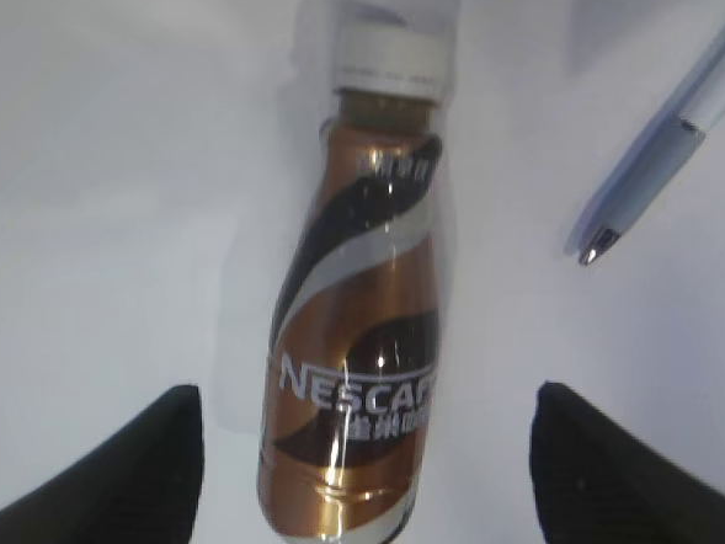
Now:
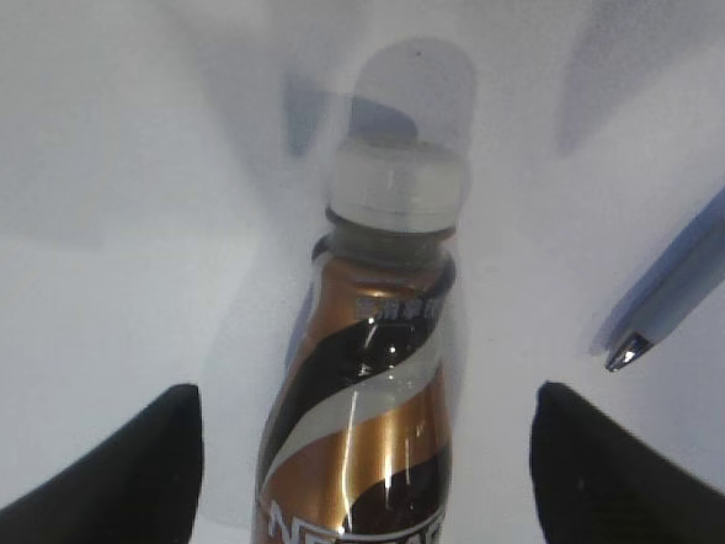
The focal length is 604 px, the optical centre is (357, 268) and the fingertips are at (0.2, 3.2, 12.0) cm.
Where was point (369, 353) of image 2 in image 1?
[369, 206]
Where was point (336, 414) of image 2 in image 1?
[341, 263]
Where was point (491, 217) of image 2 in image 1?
[474, 117]
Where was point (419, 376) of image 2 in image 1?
[411, 234]
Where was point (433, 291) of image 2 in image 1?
[422, 152]
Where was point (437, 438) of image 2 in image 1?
[426, 298]
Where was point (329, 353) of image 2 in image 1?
[334, 211]
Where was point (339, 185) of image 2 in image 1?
[343, 56]
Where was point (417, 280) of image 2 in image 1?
[408, 142]
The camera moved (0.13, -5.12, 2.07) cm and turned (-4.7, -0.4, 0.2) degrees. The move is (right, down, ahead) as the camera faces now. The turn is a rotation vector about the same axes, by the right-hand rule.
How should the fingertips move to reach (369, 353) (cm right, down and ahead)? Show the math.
Match in image 1: (369, 206)
Lens distortion: small
Corrected for the turn = (369, 206) rotated by (4.7, 0.4, -0.2) degrees = (373, 155)
Shift in y = 155 − 353 = -198 px
Pixels from centre = 155 − 268 = -113 px
Depth = (focal length × move down − pixels from centre × move ahead) / shift = (604 × (-5.12) − (-113) × 2.07) / (-198) = (-3092.48 − (-233.91)) / (-198) = -2858.57 / (-198) = 14.4 cm
Right of the camera = (x − centre x) × depth / focal length = (369 − 357) × 14.4 / 604 = 0.3 cm
Down from the camera = (y − centre y) × depth / focal length = (353 − 268) × 14.4 / 604 = 2.0 cm
Offset = (right, down, depth) − fingertips = (0.3, 2.0, 14.4) − (0.2, 3.2, 12.0) = (0.1, -1.2, 2.4) cm
Between the fingers? no
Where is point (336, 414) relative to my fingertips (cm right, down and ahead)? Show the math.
Match in image 1: (341, 263)
Lens distortion: small
Corrected for the turn = (341, 263) rotated by (4.7, 0.4, -0.2) degrees = (345, 213)
Shift in y = 213 − 414 = -201 px
Pixels from centre = 213 − 268 = -55 px
Depth = (focal length × move down − pixels from centre × move ahead) / shift = (604 × (-5.12) − (-55) × 2.07) / (-201) = (-3092.48 − (-113.85)) / (-201) = -2978.63 / (-201) = 14.8 cm
Right of the camera = (x − centre x) × depth / focal length = (336 − 357) × 14.8 / 604 = -0.5 cm
Down from the camera = (y − centre y) × depth / focal length = (414 − 268) × 14.8 / 604 = 3.6 cm
Offset = (right, down, depth) − fingertips = (-0.5, 3.6, 14.8) − (0.2, 3.2, 12.0) = (-0.7, 0.4, 2.8) cm
Between the fingers? no
